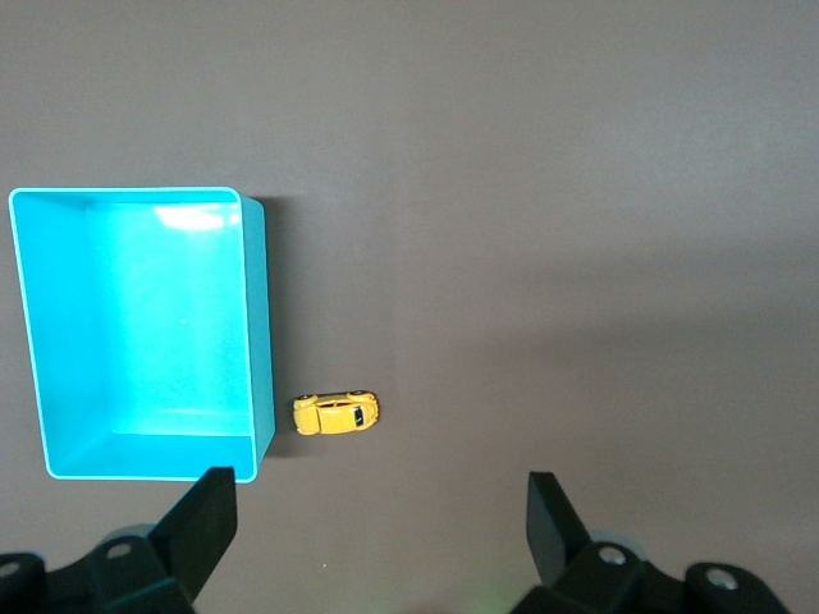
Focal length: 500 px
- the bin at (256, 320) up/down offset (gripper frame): 0.8 inches up
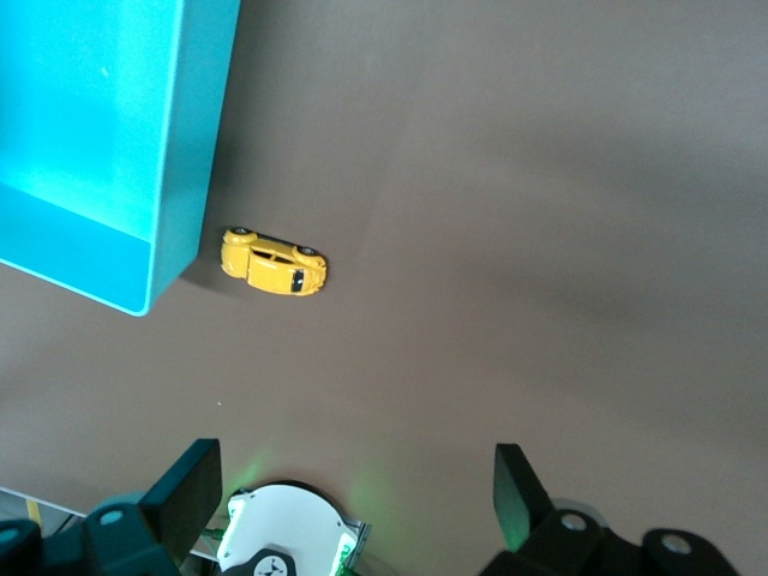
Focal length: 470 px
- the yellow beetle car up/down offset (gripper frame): 2.6 inches up
